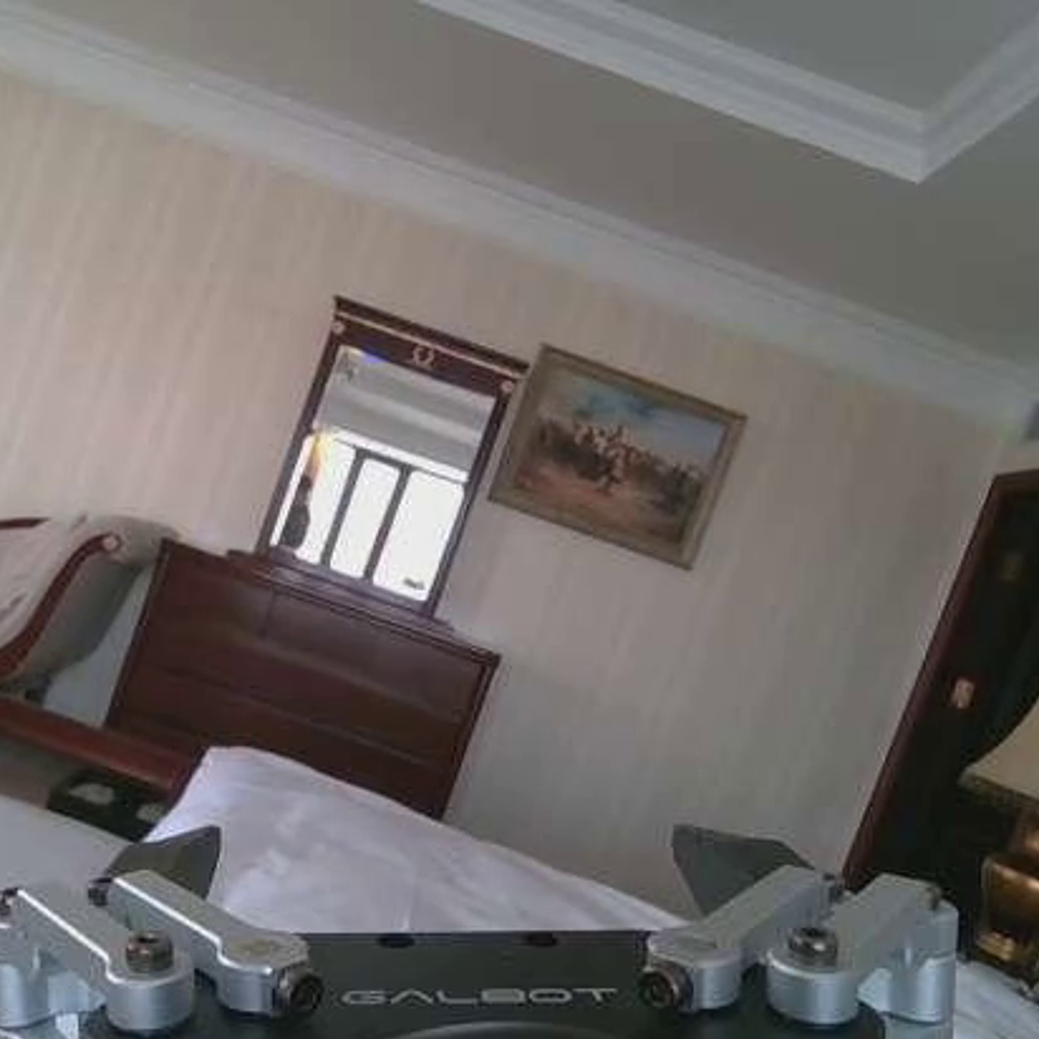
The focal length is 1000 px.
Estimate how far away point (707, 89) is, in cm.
265.3
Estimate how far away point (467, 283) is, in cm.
367.3
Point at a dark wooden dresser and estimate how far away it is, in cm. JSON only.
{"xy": [253, 654], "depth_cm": 326.5}
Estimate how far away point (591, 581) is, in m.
3.723
